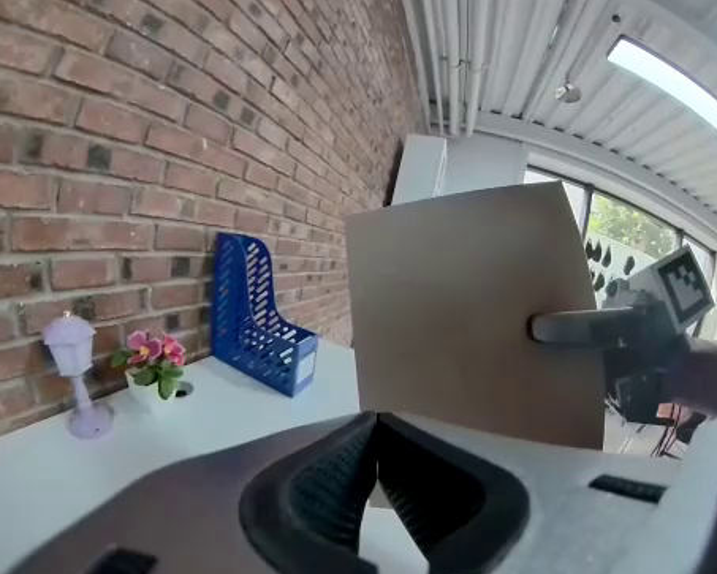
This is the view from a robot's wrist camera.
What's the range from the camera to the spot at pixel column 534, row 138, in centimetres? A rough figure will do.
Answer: 194
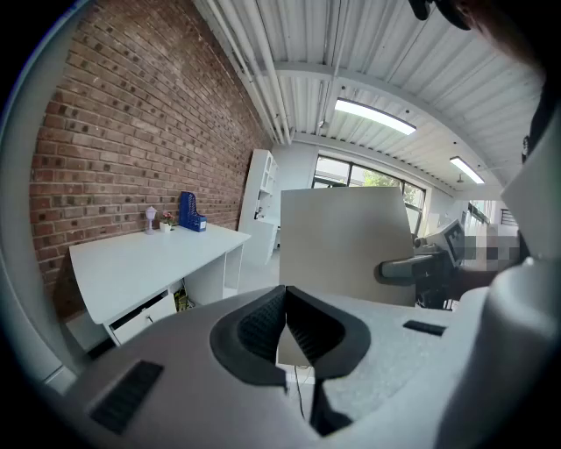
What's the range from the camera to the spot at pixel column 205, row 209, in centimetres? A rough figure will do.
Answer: 136
